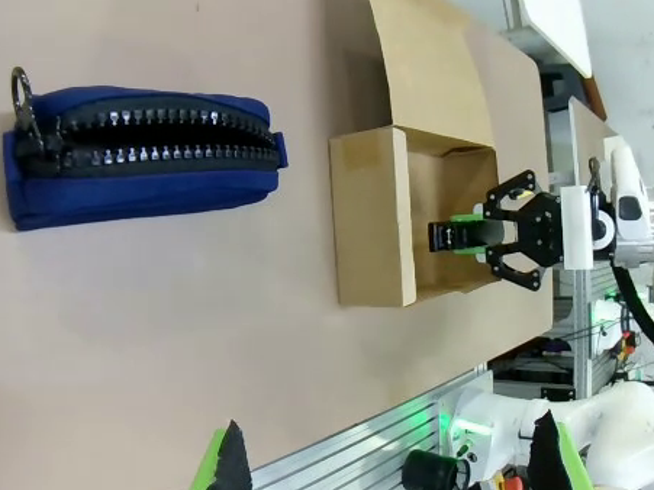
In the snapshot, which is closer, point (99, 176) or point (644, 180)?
point (99, 176)

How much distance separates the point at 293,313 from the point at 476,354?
0.40 metres

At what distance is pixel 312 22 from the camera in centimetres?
55.1

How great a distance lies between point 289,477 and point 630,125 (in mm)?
3159

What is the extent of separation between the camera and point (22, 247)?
33.1 cm

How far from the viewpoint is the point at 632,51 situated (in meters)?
2.77

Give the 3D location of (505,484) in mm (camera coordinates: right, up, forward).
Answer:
(385, -521, 1015)

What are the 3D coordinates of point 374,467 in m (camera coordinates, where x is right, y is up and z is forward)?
(0.077, -0.372, 0.822)

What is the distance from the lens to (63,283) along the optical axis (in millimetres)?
353

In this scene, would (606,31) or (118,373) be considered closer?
(118,373)

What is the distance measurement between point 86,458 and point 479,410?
31.78 inches

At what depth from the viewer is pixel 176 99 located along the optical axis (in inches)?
12.55

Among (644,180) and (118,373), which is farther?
(644,180)

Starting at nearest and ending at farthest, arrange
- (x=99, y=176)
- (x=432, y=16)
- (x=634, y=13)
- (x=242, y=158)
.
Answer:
(x=99, y=176), (x=242, y=158), (x=432, y=16), (x=634, y=13)

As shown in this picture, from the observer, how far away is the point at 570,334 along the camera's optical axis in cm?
188.6

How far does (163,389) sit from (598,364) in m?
1.98

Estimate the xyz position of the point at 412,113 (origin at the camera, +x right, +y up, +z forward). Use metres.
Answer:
(0.088, 0.138, 0.533)

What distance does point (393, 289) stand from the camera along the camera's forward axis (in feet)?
1.70

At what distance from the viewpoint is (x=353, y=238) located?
1.806 ft

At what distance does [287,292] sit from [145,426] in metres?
0.19

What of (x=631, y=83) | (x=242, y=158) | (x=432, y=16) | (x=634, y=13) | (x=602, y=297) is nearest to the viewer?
(x=242, y=158)

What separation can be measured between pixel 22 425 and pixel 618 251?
557mm

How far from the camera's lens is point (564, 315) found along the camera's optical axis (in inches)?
78.65
